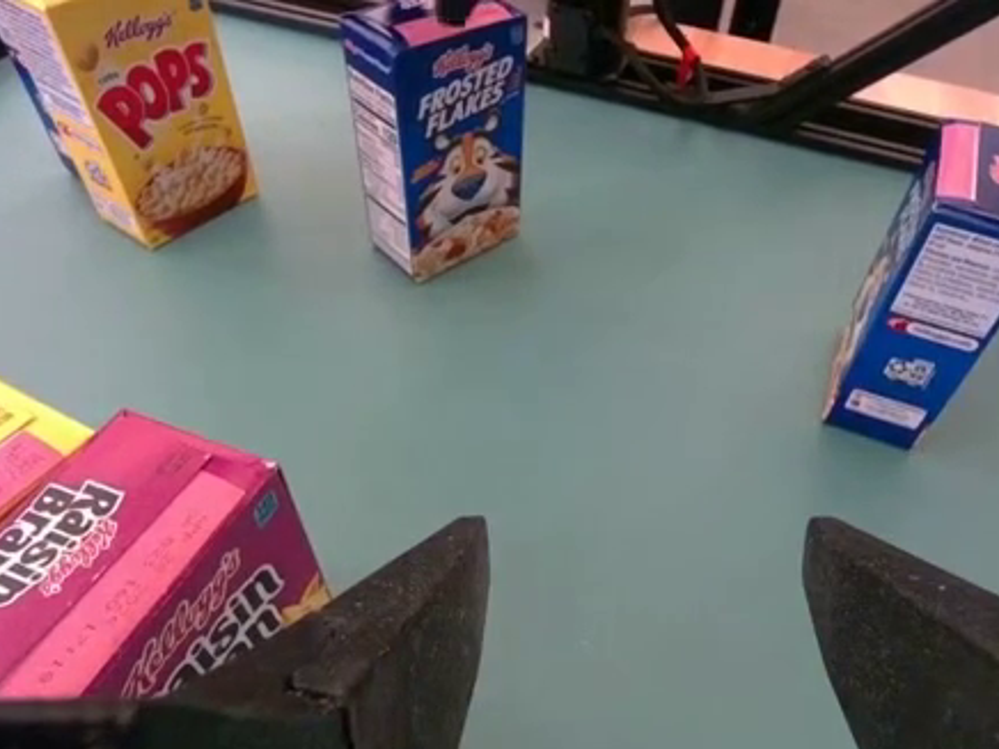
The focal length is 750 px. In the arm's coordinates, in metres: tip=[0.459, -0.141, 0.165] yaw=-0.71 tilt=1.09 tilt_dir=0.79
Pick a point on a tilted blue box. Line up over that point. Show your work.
Tilted blue box: at (942, 282)
Where the gripper would land: below the image
Offset right in the image ≈ 0.133 m
Offset up in the image ≈ 0.163 m
Image right, in the arm's axes = (cos(yaw), sin(yaw)) = (cos(-0.71), sin(-0.71)) = (0.758, -0.652)
Image up, in the arm's axes = (-sin(yaw), cos(yaw)) = (0.652, 0.758)
Move = offset right * image right + offset up * image up = 0.133 * (0.758, -0.652) + 0.163 * (0.652, 0.758) = (0.207, 0.037) m
New position = tip + move = (0.459, -0.141) + (0.207, 0.037) = (0.666, -0.104) m
Length of the move = sqrt(0.207^2 + 0.037^2) = 0.210 m
Lined up already (within 0.02 m)? 0.210 >= 0.02, so no
